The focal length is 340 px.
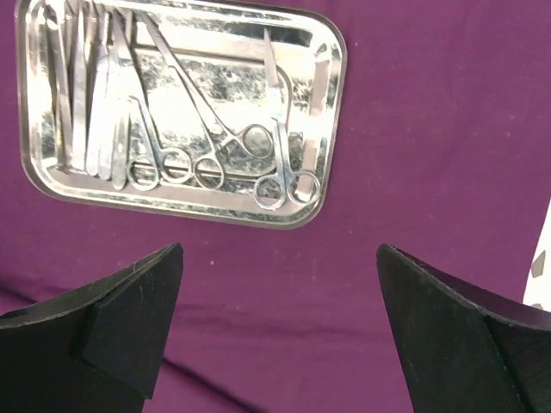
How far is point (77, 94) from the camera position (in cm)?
26.9

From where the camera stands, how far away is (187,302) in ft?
1.003

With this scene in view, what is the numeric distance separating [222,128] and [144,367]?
201 millimetres

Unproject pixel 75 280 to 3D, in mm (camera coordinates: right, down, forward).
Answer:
(-188, 63, 304)

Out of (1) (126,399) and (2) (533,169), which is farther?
(2) (533,169)

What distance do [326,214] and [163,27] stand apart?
0.641 feet

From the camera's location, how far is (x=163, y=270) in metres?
0.125

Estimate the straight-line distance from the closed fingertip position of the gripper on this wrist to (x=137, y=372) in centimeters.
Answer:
7.1

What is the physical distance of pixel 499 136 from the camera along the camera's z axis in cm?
26.8

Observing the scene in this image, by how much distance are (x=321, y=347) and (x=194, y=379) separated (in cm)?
12.7

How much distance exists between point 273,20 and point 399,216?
18.5 centimetres

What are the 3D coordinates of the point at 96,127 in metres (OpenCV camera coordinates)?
(-0.151, -0.069, 0.274)

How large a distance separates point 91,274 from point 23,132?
132 millimetres

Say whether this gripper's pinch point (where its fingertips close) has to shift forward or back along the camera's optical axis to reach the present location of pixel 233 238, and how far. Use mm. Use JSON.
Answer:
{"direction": "forward", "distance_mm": 142}

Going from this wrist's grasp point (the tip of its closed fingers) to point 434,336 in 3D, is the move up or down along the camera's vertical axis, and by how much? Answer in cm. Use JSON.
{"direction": "down", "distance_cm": 1.7}

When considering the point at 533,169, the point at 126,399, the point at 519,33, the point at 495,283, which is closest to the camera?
the point at 126,399

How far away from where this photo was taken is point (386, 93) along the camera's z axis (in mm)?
264

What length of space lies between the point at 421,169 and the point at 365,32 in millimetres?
116

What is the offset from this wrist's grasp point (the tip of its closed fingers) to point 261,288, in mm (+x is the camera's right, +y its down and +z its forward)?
(-17, 50, 152)

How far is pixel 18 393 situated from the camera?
0.199ft

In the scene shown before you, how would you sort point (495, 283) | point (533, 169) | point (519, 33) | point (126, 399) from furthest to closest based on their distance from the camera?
point (495, 283) → point (533, 169) → point (519, 33) → point (126, 399)

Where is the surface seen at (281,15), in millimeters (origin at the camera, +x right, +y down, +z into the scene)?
(-1, -149, 254)

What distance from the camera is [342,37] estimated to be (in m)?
0.256

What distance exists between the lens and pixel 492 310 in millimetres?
76

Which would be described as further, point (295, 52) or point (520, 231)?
point (520, 231)

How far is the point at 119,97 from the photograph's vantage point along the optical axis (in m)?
0.268

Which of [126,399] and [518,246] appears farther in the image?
[518,246]
